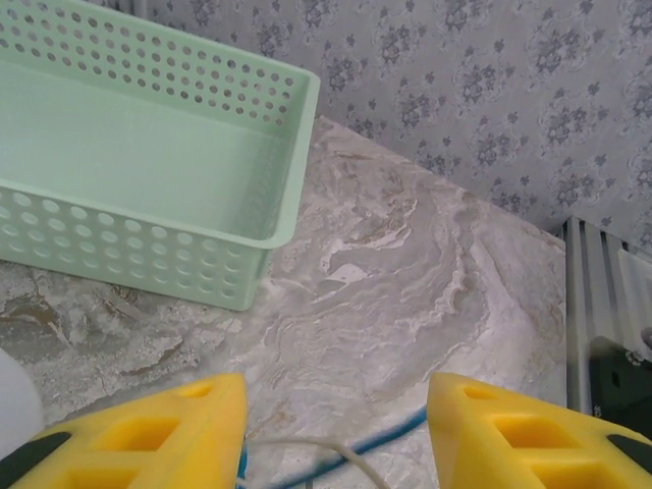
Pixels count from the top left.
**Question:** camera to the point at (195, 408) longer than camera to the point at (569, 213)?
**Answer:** no

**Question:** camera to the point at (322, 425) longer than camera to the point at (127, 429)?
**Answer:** yes

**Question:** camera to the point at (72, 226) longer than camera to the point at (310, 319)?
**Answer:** no

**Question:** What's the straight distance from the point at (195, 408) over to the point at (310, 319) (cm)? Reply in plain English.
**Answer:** Roughly 22.7 centimetres.

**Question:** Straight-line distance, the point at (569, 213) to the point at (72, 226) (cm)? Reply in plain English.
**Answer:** Looks like 55.8 centimetres.

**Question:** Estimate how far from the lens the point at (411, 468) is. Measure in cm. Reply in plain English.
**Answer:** That's 24.3 centimetres.

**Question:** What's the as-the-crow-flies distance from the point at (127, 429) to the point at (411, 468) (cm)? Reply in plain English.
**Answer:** About 22.0 centimetres apart.

